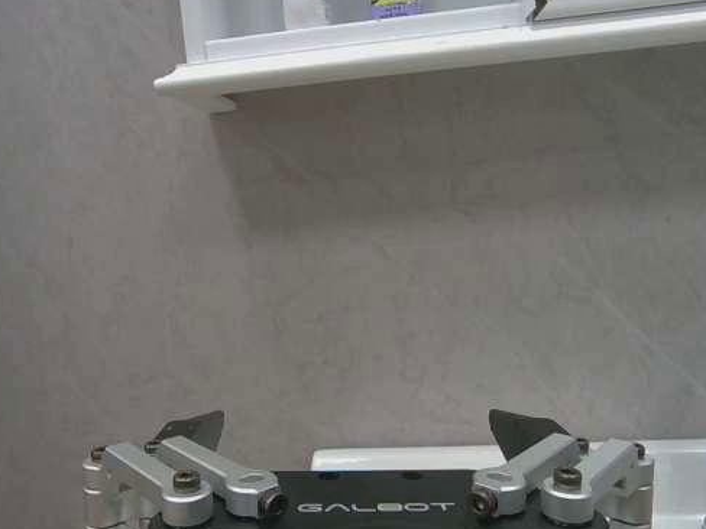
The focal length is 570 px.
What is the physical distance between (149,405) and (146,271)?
154 mm

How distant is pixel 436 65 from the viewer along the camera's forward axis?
1.495 ft

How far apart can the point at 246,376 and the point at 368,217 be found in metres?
0.217

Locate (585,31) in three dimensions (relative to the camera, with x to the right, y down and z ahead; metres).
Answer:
(0.168, -0.170, 0.426)

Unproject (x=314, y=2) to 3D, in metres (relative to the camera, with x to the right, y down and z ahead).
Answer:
(-0.033, -0.220, 0.483)

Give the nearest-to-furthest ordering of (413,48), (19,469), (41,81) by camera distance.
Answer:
(413,48) → (41,81) → (19,469)

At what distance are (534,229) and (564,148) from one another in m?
0.080

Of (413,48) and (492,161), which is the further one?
(492,161)

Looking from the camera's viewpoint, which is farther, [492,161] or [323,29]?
[492,161]

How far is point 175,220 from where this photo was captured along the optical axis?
594mm

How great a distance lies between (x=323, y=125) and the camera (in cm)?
56.6

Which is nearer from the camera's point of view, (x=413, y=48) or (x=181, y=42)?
(x=413, y=48)

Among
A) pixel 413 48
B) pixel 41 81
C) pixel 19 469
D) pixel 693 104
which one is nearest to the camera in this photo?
pixel 413 48

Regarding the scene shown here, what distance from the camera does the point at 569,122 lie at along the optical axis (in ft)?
1.790

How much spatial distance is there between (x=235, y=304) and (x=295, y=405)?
0.128 metres

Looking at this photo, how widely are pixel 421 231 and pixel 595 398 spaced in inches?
9.65

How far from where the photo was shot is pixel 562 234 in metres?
0.560

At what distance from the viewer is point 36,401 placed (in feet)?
2.090

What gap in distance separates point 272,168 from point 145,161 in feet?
0.448

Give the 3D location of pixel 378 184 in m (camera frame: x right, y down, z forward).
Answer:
(0.024, -0.079, 0.569)

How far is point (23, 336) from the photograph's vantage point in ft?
2.058

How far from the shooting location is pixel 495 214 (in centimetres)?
56.3

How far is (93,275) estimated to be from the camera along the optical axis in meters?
0.611
